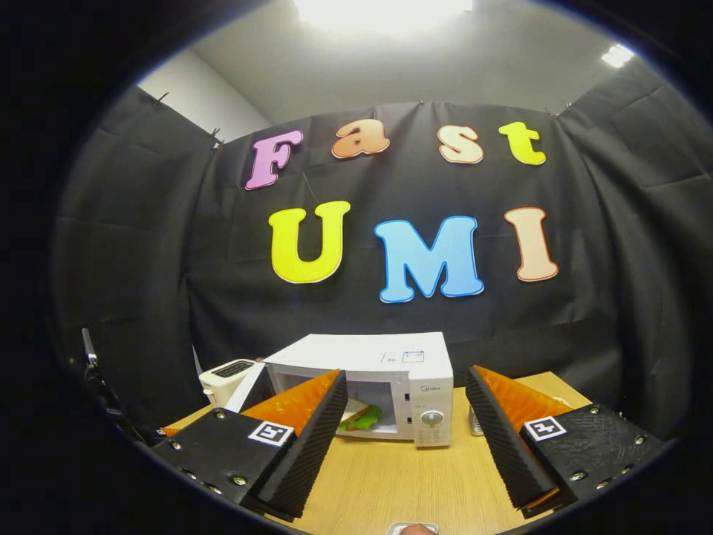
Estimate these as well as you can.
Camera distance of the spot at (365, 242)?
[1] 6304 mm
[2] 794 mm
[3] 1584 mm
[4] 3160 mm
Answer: 2
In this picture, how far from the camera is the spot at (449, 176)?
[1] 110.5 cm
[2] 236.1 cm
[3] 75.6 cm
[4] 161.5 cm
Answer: 3
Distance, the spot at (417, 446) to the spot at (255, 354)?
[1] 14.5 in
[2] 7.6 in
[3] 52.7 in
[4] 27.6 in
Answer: 4
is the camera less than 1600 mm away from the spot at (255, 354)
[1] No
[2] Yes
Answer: 2
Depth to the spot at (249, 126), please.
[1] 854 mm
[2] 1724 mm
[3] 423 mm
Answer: 2
